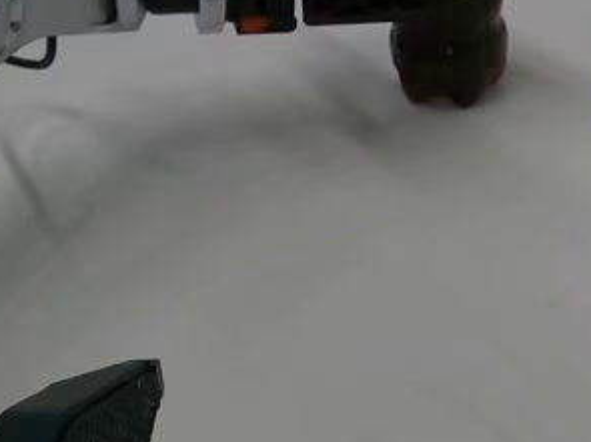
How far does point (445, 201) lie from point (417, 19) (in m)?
0.089

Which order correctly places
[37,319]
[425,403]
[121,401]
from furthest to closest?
[37,319], [425,403], [121,401]

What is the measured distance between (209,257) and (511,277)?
0.128 meters

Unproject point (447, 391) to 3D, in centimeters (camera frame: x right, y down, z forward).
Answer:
(5.3, 5.9, 26.7)

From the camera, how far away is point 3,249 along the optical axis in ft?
1.221

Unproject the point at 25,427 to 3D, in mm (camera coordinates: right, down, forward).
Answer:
(-26, 20, 75)

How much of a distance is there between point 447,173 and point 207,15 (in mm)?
127

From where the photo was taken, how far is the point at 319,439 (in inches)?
10.24

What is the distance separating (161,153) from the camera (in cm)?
41.1

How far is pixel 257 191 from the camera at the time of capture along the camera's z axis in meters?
0.376

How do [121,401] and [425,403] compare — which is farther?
[425,403]

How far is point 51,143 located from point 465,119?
0.218 meters

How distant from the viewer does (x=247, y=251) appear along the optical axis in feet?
1.130

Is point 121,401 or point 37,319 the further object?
point 37,319

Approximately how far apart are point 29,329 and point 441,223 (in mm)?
178

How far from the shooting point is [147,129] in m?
0.431

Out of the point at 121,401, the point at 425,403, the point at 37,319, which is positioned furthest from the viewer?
the point at 37,319

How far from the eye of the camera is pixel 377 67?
0.445m

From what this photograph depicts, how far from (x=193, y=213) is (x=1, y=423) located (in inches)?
11.63

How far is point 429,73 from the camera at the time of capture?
0.396 metres

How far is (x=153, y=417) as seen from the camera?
0.103 meters

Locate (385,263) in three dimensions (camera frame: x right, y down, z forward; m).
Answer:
(0.037, 0.018, 0.323)
